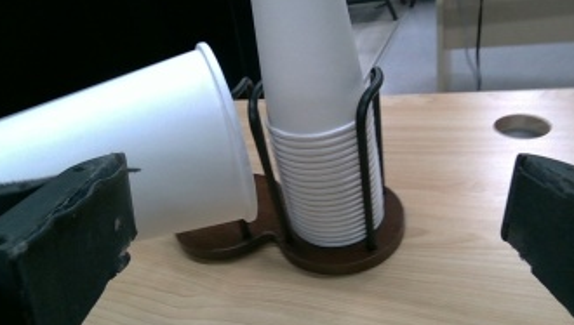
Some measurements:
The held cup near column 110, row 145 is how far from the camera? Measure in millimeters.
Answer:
124 millimeters.
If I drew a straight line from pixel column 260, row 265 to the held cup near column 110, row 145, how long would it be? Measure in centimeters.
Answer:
20.3 centimeters.
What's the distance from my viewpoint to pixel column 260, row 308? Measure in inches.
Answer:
10.6 inches.
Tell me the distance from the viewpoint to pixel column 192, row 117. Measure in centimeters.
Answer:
12.6 centimeters.
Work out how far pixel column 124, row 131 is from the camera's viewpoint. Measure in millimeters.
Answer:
125 millimeters.
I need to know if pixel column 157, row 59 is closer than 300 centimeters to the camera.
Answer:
Yes.
